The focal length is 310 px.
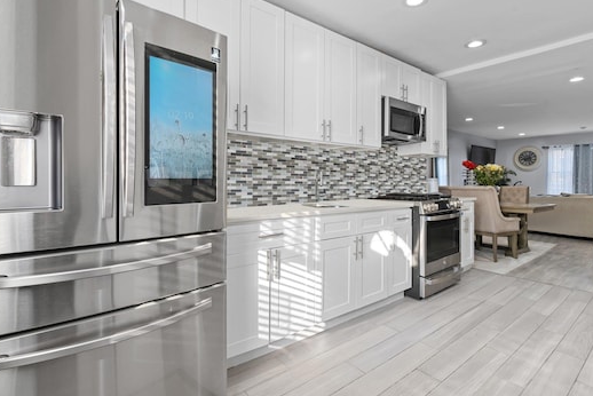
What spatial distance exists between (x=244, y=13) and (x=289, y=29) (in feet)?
1.35

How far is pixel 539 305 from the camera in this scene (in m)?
2.87

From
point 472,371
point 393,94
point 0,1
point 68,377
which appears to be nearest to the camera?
point 0,1

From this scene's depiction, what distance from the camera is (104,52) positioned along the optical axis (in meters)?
1.09

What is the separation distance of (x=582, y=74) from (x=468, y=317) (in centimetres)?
360

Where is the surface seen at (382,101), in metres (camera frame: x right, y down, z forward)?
(0.89, -1.00, 3.19)

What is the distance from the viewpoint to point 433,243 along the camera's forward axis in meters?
3.06

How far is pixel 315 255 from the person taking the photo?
2204 millimetres

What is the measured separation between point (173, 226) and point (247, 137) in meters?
1.30

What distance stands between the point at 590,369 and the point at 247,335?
6.61 feet

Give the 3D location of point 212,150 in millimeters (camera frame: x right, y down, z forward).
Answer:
(-383, -218, 1415)

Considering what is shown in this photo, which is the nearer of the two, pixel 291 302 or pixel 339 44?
pixel 291 302

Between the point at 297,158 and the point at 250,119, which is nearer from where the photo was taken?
the point at 250,119

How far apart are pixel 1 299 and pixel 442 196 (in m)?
3.46

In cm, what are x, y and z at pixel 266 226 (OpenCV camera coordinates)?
(-19, 17, 193)

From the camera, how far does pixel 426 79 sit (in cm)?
378

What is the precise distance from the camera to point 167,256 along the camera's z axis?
127 cm

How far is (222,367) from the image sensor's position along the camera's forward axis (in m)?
1.51

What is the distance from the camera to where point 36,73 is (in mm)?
964

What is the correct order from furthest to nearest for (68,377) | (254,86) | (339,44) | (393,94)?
(393,94) > (339,44) > (254,86) > (68,377)

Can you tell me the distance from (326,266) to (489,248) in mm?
4084

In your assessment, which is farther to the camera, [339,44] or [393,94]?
[393,94]

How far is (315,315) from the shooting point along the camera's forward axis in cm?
222
